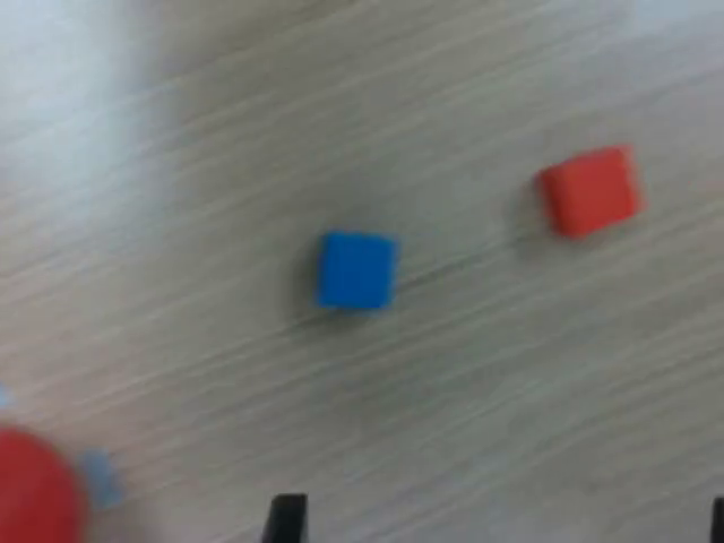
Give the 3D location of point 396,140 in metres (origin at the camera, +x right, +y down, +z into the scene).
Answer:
(0.014, -0.052, 0.269)

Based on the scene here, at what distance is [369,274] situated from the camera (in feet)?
0.817

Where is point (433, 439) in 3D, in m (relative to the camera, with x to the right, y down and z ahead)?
(0.030, 0.069, 0.286)

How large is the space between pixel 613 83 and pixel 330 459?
0.614ft

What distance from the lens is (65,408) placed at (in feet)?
0.900

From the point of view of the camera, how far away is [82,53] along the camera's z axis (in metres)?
0.257

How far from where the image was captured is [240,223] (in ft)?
0.882

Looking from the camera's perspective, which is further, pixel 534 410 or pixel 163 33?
pixel 534 410

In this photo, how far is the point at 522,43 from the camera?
26.7 centimetres

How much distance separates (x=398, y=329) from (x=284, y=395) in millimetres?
53

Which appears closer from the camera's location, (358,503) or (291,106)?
(291,106)

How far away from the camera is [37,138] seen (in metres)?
0.260

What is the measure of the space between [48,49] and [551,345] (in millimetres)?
225

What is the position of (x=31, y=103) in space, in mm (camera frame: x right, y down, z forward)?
(-122, -63, 258)

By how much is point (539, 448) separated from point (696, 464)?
0.068 m

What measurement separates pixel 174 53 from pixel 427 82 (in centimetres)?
9.5

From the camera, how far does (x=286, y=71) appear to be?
0.263m

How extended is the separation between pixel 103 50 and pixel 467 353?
182 mm

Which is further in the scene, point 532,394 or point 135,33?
point 532,394

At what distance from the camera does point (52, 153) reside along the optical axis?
26.1 centimetres

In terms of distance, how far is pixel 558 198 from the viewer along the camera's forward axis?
258 millimetres
